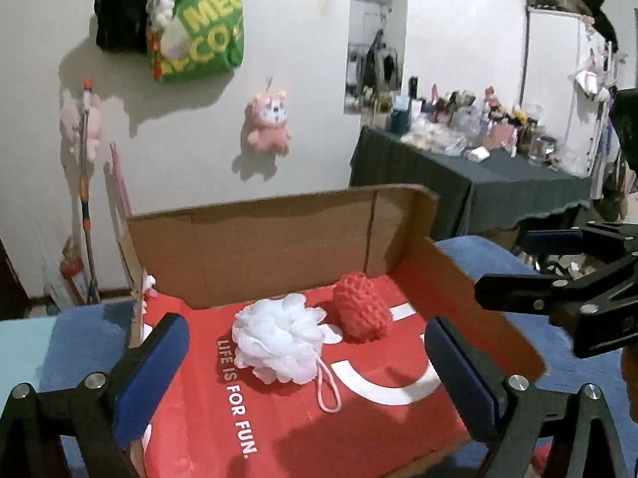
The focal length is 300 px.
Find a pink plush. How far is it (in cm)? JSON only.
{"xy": [269, 121], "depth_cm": 105.6}
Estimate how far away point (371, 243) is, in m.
0.385
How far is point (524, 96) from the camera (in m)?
1.450
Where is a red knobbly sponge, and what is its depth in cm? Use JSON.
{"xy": [360, 308], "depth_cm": 31.5}
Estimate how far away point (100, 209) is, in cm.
106.9
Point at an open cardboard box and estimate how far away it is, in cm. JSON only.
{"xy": [282, 242], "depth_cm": 34.1}
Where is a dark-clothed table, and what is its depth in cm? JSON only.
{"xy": [469, 184], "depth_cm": 75.9}
